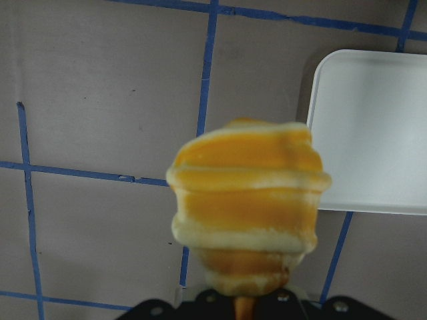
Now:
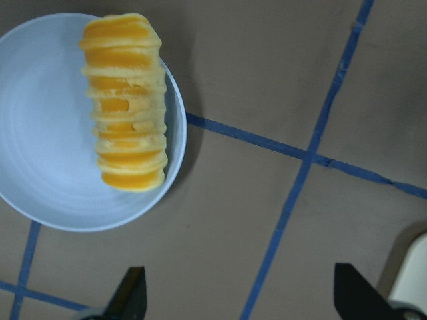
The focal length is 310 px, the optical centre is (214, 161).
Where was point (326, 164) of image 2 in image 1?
[229, 12]
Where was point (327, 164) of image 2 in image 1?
[230, 12]
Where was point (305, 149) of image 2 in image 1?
[209, 2]
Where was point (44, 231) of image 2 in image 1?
[30, 117]
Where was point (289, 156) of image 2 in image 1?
[198, 12]
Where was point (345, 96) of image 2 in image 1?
out of view
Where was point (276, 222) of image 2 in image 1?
[201, 72]
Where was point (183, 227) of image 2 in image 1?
[131, 92]
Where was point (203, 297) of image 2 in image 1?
[161, 146]
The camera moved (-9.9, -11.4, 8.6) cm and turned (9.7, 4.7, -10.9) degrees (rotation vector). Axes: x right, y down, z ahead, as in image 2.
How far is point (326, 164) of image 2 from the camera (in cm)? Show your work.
Same point in image 1: (229, 12)
Lens distortion: small
With the camera's turn undone = (229, 12) rotated by (-9.7, -4.7, 10.9) degrees = (225, 75)
Parallax in x = 225 - 326 = -101 px
Pixels from centre = 225 - 214 = 11 px
Depth = (focal length * move right - pixels from centre * move ahead) / parallax = (310 * (-9.9) - 11 * 8.6) / (-101) = (-3069 - 94.6) / (-101) = -3163.6 / (-101) = 31.3 cm
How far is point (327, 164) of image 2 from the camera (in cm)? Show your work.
Same point in image 1: (230, 12)
Lens distortion: small
With the camera's turn undone = (230, 12) rotated by (-9.7, -4.7, 10.9) degrees = (226, 75)
Parallax in x = 226 - 327 = -101 px
Pixels from centre = 226 - 214 = 12 px
Depth = (focal length * move right - pixels from centre * move ahead) / parallax = (310 * (-9.9) - 12 * 8.6) / (-101) = (-3069 - 103.2) / (-101) = -3172.2 / (-101) = 31.4 cm
